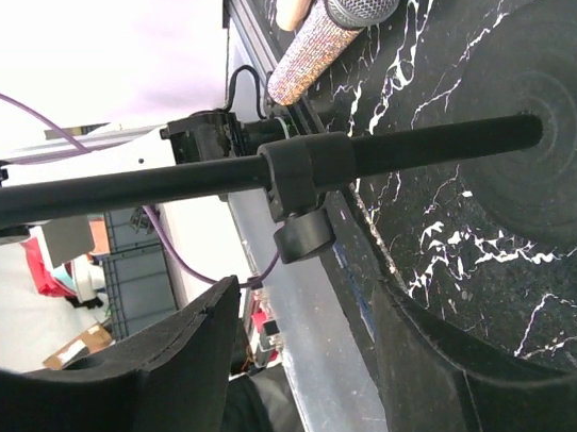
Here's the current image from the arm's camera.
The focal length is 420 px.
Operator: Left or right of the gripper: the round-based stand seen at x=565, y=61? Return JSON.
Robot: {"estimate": "right"}
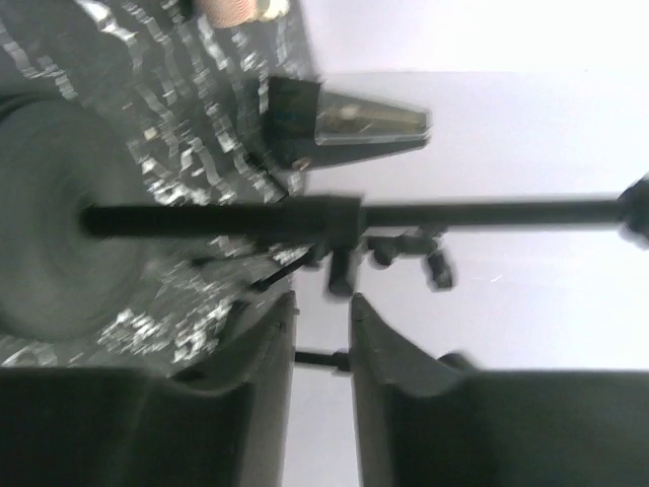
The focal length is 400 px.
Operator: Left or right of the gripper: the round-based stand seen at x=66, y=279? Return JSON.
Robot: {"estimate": "left"}
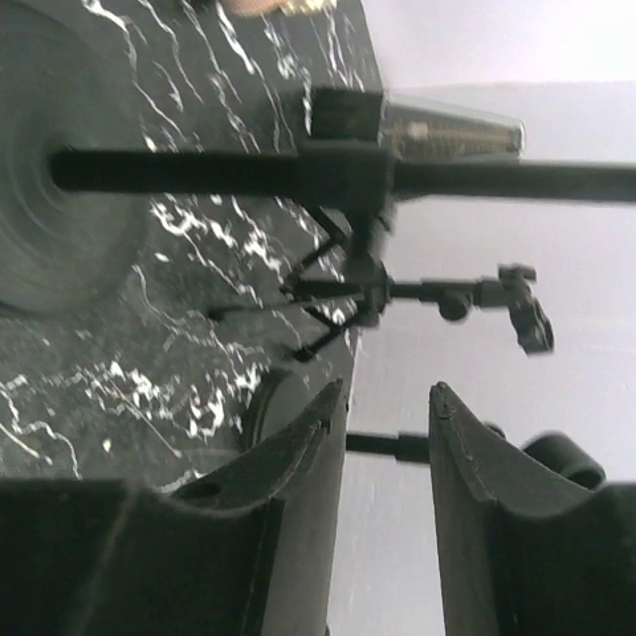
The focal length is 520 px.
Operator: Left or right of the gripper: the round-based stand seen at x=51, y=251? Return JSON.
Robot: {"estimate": "left"}
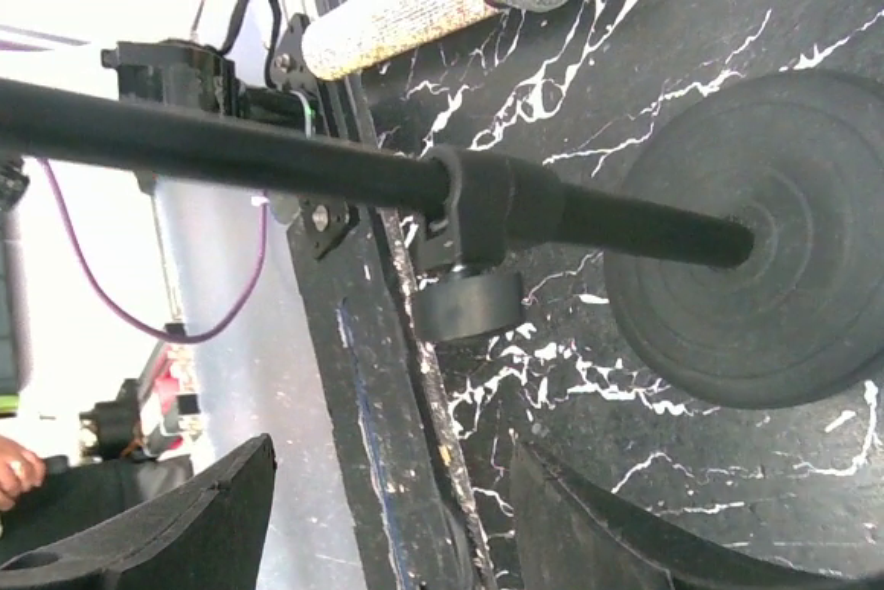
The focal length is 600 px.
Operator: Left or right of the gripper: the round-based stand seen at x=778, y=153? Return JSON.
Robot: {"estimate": "right"}
